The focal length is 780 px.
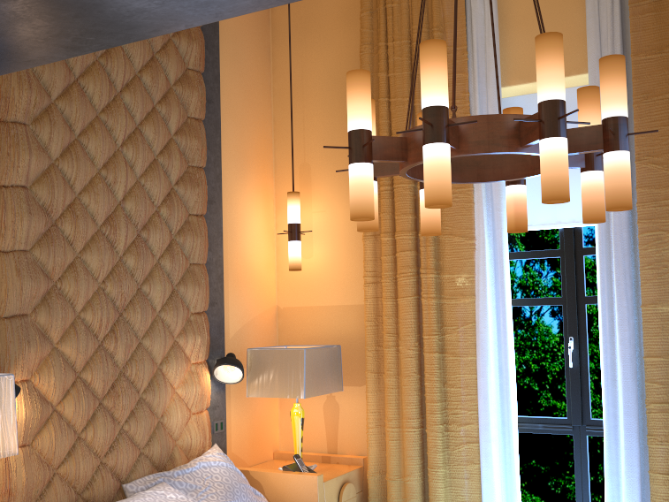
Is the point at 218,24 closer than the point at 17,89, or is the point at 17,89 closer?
the point at 17,89

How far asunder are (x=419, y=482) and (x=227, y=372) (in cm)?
135

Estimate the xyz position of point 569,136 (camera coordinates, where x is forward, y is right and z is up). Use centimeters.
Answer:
(279, 83, 40)

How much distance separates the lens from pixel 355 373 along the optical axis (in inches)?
206

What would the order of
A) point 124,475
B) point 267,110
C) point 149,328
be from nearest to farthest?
point 124,475, point 149,328, point 267,110

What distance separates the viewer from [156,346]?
4274 millimetres

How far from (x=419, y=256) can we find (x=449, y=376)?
30.2 inches

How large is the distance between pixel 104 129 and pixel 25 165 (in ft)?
1.90

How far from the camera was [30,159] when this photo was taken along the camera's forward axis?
3.58 metres

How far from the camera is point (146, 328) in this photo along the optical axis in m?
4.22

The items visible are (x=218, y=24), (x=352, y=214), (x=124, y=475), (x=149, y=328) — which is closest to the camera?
(x=352, y=214)

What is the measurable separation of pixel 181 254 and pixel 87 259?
0.72 m

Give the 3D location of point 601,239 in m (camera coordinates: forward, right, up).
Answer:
(4.45, 1.51, 0.06)

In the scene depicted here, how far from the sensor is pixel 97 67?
404cm

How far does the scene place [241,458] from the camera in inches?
199

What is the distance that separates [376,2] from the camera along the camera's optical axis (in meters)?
5.15

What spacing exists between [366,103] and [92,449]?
2258 mm

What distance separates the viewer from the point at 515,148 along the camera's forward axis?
2.65 metres

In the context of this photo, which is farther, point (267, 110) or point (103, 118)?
point (267, 110)

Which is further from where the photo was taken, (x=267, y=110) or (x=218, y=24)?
(x=267, y=110)

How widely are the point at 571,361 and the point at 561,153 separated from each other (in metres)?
2.61

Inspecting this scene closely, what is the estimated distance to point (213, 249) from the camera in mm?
4856

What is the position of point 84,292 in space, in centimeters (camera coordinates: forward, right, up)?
(383, -123, -20)
